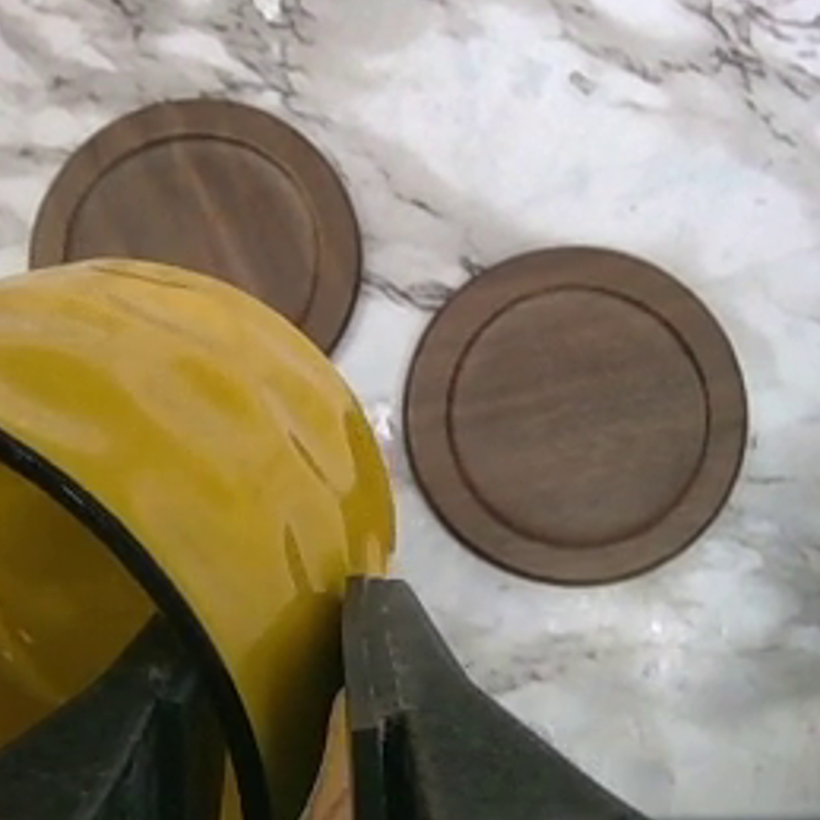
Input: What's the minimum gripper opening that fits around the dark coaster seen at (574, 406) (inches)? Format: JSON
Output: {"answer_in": 3.5}
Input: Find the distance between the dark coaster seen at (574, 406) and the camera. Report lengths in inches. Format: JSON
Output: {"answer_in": 12.9}
